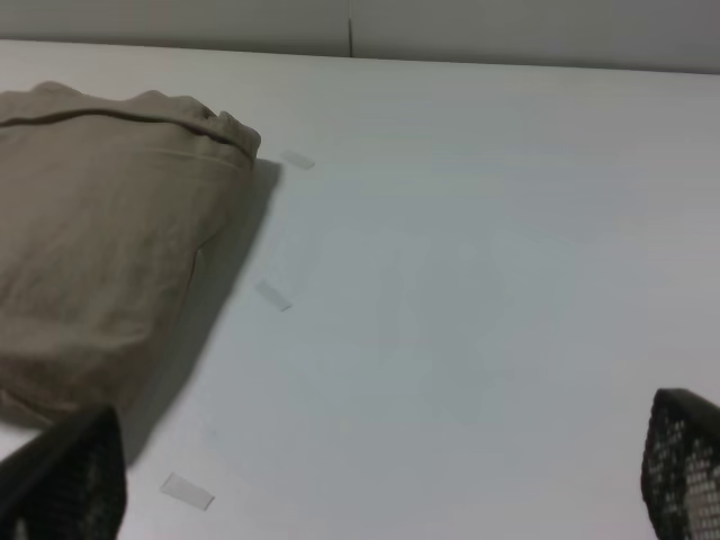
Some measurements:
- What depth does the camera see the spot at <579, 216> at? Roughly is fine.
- 51 centimetres
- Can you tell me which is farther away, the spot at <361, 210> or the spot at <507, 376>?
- the spot at <361, 210>
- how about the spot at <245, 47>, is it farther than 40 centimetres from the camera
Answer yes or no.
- yes
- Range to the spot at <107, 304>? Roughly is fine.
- 40 centimetres
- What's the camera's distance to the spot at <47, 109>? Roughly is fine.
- 50 centimetres
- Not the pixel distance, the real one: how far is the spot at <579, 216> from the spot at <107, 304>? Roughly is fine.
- 34 centimetres
